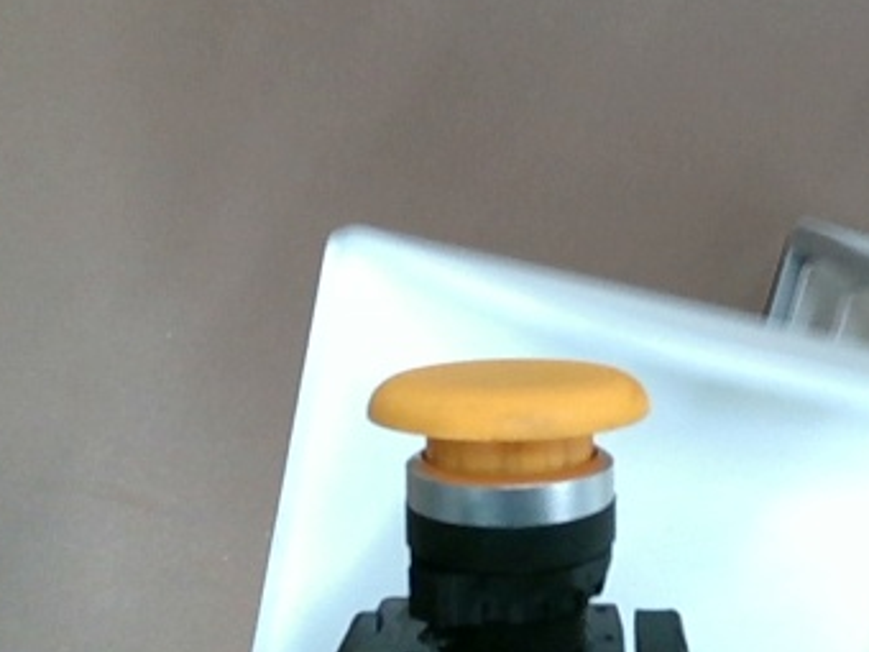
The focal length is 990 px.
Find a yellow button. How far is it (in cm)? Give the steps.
Pixel: (492, 418)
Opposite edges: (374, 419), (637, 419)
Size in pixels = 637 - 374 = 263 px
Actual size ~ 3.7 cm
Depth = focal length * actual size / size in pixels = 990 * 3.7 / 263 = 13.9 cm
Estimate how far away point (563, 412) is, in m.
0.134
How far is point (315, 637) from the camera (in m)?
0.262
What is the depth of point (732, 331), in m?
0.266
